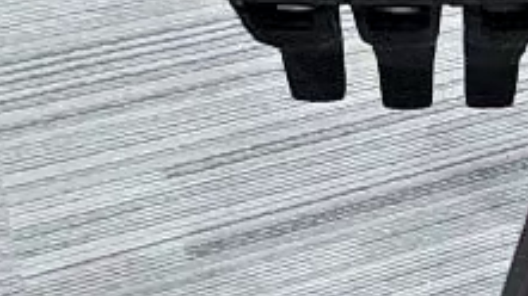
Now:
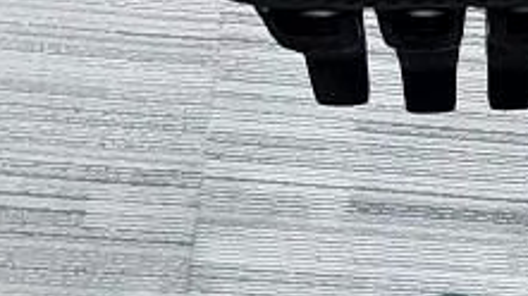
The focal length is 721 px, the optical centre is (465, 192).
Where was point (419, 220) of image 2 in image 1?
[263, 243]
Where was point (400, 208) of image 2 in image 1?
[240, 238]
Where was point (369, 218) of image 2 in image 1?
[212, 258]
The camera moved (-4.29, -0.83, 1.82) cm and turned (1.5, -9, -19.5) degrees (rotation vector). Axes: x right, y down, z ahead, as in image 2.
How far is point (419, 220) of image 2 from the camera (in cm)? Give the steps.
Same point in image 1: (263, 243)
Lens distortion: small
Corrected for the turn = (263, 243) rotated by (-1.5, 9, 19.5) degrees = (370, 210)
Parallax in x = 370 - 419 = -49 px
Pixels from centre = 370 - 465 = -95 px
Depth = (focal length · move right - pixels from centre · move ahead) / parallax = (721 · (-4.29) - (-95) · 1.82) / (-49) = (-3093.09 - (-172.9)) / (-49) = -2920.19 / (-49) = 59.6 cm
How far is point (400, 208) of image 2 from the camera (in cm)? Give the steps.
Same point in image 1: (240, 238)
Lens distortion: small
Corrected for the turn = (240, 238) rotated by (-1.5, 9, 19.5) degrees = (352, 198)
Parallax in x = 352 - 400 = -48 px
Pixels from centre = 352 - 465 = -113 px
Depth = (focal length · move right - pixels from centre · move ahead) / parallax = (721 · (-4.29) - (-113) · 1.82) / (-48) = (-3093.09 - (-205.66)) / (-48) = -2887.43 / (-48) = 60.2 cm
